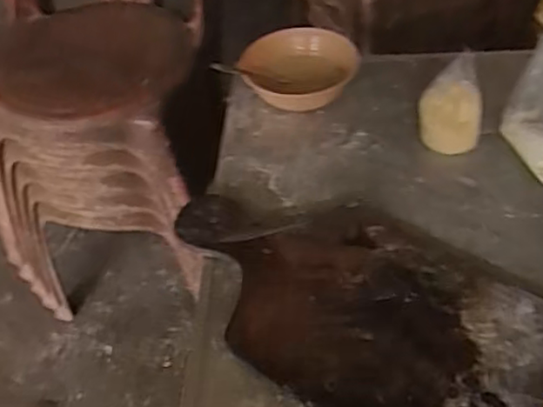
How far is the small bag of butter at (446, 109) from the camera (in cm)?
72.8
